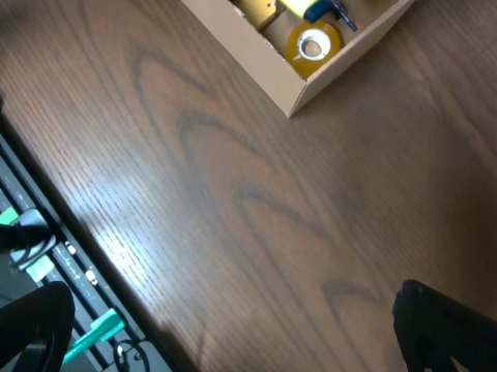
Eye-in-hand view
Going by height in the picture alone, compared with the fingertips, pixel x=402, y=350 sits lower.
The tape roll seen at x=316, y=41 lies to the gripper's right.
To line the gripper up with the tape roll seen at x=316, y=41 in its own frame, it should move 9.1 cm right and 6.2 cm up.
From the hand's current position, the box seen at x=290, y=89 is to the right.
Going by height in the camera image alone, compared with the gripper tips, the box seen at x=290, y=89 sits higher.
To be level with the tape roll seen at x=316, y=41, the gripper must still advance 31.6 cm.
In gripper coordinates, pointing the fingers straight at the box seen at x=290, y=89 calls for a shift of 5.2 cm right and 2.5 cm up.
